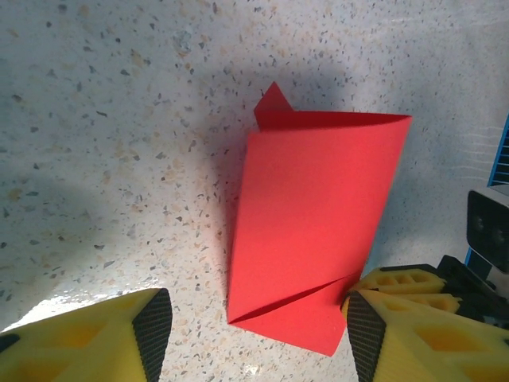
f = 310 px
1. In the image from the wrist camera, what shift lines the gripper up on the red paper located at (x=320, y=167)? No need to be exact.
right 0.03 m, up 0.02 m
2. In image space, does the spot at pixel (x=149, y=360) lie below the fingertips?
yes
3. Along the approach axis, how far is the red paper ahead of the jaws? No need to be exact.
0.06 m
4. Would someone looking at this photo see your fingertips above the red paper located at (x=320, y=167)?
no
